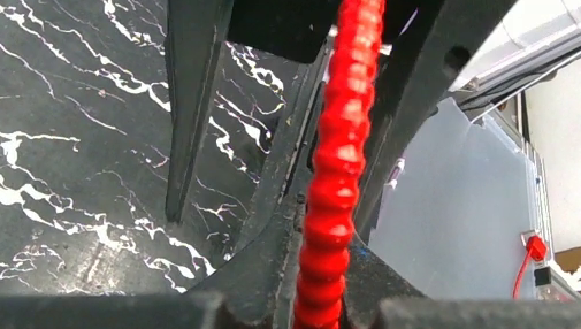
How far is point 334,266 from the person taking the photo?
0.076 m

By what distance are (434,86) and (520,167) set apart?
882 millimetres

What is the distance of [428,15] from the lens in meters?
0.144

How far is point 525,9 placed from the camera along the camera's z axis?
0.434 metres

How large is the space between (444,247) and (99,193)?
460 mm

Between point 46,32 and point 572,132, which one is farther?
point 572,132

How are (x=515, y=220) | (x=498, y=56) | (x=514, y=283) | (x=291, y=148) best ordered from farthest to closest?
(x=515, y=220) > (x=514, y=283) > (x=291, y=148) > (x=498, y=56)

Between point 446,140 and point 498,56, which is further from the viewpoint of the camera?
point 446,140

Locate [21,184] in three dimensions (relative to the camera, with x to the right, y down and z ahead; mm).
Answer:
(-183, 13, 349)

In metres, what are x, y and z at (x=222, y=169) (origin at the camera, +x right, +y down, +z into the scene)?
(-0.062, 0.004, 0.466)

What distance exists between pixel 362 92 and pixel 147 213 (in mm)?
352

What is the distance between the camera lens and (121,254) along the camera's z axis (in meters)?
0.377

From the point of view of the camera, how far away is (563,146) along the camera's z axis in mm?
2794

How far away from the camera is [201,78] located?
148 mm

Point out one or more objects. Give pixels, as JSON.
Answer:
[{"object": "red cable", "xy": [342, 155]}]

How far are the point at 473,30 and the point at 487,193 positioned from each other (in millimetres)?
724

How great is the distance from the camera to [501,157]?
0.893 m

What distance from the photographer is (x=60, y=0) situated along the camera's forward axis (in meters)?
0.418
